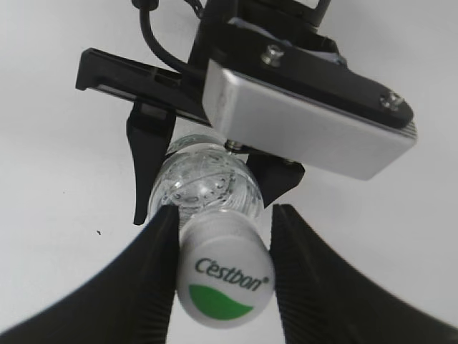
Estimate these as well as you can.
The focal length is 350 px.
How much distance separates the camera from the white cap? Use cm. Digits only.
10.6
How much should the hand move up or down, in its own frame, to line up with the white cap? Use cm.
down 0.2
